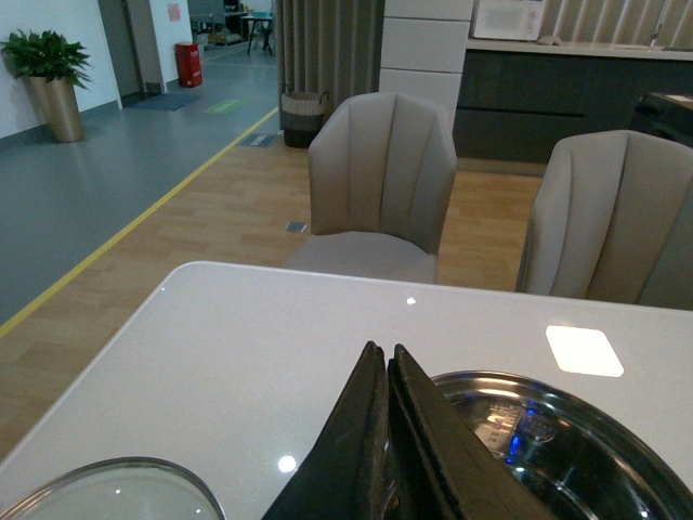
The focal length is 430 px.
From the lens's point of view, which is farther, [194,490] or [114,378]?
[114,378]

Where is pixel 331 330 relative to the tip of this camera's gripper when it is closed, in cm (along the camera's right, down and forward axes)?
(-3.0, 7.4, 54.3)

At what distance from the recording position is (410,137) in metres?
1.223

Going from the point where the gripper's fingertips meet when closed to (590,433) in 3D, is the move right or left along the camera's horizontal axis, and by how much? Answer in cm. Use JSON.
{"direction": "right", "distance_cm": 18.3}

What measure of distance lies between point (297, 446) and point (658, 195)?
38.39 inches

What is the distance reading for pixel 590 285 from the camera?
1.110 metres

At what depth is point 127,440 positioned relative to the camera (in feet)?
1.559

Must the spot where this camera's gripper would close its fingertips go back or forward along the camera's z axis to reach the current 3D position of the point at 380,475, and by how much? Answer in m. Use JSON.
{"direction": "back", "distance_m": 0.038}

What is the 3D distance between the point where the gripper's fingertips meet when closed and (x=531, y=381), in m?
0.303

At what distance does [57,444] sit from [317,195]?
3.256ft

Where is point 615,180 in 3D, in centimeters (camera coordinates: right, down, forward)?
(62.6, -20.0, 99.5)

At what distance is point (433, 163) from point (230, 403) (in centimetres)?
90.4

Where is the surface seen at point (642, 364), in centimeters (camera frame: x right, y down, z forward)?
(41.3, 13.6, 59.6)

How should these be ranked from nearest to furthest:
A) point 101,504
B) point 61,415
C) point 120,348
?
point 101,504 < point 61,415 < point 120,348

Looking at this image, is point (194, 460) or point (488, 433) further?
point (194, 460)

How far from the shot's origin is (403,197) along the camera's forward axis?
1.325m

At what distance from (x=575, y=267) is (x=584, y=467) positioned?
2.707 feet

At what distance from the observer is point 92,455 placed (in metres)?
0.458

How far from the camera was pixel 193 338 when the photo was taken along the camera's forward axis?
24.58 inches

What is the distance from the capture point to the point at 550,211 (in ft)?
3.263

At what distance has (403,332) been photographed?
64.5 centimetres

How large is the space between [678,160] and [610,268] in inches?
10.95

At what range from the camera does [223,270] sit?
2.561 feet

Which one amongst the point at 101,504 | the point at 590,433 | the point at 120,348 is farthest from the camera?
the point at 120,348

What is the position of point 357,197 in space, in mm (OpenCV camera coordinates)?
(37, -216, 1358)

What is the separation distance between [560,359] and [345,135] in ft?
2.885
